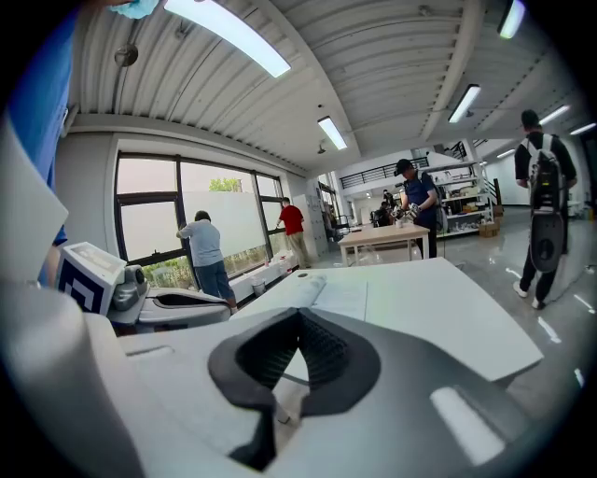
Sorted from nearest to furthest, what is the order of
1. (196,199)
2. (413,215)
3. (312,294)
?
(312,294) < (413,215) < (196,199)

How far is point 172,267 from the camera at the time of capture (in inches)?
62.25

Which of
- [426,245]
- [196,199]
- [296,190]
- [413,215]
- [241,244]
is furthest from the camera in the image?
[296,190]

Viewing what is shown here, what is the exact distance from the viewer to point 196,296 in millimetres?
152

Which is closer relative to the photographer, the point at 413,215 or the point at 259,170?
the point at 413,215

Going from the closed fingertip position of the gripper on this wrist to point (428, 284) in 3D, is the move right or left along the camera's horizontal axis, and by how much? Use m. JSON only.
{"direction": "right", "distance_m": 0.429}

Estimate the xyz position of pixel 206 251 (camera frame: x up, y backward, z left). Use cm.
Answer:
(-13.2, -151.7, 112.7)

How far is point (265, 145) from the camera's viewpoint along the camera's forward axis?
2604 millimetres

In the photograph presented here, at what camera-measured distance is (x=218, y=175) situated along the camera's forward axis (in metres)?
2.324

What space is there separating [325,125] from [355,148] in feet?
5.663

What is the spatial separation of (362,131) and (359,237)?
8.846 ft

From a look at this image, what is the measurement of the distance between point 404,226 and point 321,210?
3055 millimetres

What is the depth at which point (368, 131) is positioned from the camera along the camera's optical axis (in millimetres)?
2569

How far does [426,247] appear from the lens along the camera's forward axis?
1.159 meters

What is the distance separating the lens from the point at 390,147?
3.199 meters

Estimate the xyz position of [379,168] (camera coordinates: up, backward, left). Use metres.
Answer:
(2.982, -4.998, -3.271)

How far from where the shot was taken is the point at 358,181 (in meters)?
5.426

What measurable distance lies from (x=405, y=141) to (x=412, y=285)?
4.657 m

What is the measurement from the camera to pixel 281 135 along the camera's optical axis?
2403 mm

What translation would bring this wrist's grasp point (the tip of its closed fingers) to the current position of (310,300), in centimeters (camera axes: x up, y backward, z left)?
(-14.0, -32.9, -4.0)

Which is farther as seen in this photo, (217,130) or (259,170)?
(259,170)

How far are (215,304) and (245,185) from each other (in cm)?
322.0

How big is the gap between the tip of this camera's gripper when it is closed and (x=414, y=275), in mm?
554

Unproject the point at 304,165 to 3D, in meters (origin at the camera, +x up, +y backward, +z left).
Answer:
(2.351, -4.105, -0.144)

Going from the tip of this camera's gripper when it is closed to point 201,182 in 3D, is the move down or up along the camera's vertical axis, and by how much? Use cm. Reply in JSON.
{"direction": "up", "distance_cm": 105.6}

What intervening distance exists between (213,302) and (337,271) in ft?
2.090
